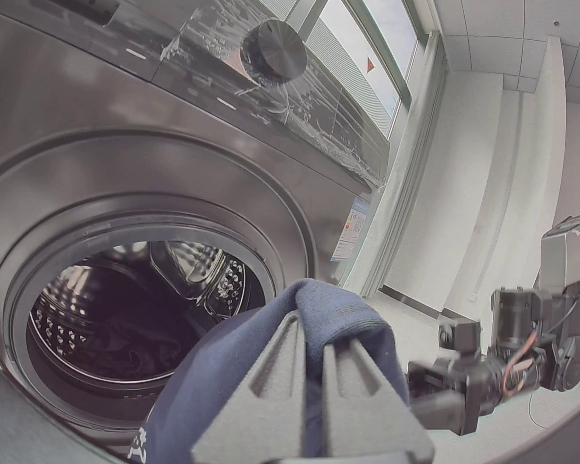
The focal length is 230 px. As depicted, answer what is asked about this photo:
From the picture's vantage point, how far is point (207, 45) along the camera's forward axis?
12.5cm

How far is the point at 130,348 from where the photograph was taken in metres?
0.34

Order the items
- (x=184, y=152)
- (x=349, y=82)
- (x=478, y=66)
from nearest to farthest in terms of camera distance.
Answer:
1. (x=184, y=152)
2. (x=349, y=82)
3. (x=478, y=66)

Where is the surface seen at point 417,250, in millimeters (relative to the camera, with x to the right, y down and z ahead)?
(1346, 230, 2226)

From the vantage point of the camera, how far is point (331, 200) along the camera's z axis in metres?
0.30

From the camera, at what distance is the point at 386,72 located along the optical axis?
5.000ft

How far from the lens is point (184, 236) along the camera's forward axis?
19.2 cm

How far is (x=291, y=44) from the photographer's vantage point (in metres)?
0.16

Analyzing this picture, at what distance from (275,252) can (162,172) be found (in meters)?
0.16

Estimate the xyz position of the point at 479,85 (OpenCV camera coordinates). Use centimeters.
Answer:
(220.9, -162.0, 174.0)

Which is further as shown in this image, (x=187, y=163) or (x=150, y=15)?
(x=187, y=163)

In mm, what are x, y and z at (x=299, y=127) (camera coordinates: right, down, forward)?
(9, -105, 213)

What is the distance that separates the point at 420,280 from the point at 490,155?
1.53 meters

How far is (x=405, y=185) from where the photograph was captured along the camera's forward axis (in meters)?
1.86

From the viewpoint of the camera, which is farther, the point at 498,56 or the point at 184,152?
the point at 498,56

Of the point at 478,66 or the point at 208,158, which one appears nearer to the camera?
the point at 208,158

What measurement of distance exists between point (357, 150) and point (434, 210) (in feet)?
7.65

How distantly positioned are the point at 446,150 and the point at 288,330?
2.76m

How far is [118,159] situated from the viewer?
13.6 cm

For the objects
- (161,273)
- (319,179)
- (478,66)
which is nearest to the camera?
(319,179)

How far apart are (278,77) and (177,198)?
13.7 centimetres

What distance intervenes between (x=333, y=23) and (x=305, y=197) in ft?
4.63

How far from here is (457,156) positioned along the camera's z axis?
1.98 meters
